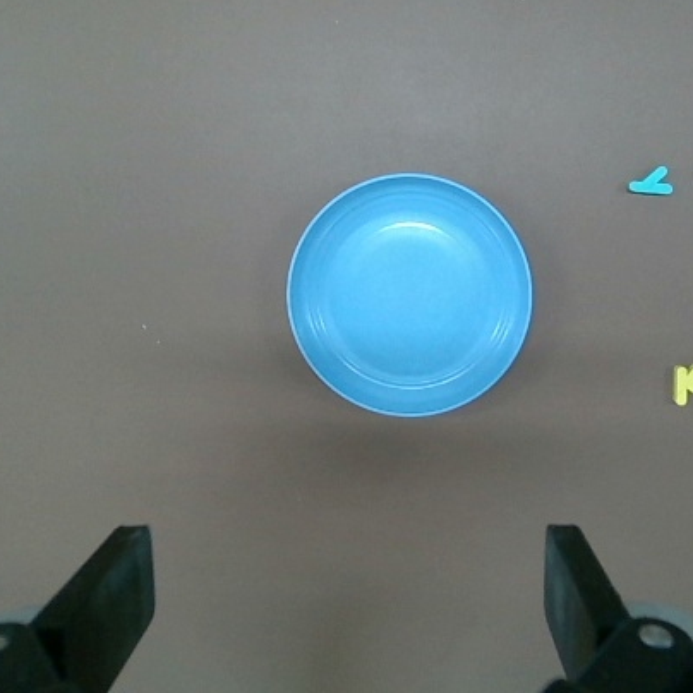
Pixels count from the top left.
Laterally, the blue plate at (x=409, y=273) lies away from the gripper tips by 0.023 metres right.
The forward distance from the fingertips along the gripper's pointing direction to the blue plate at (x=409, y=273) is 0.392 metres.
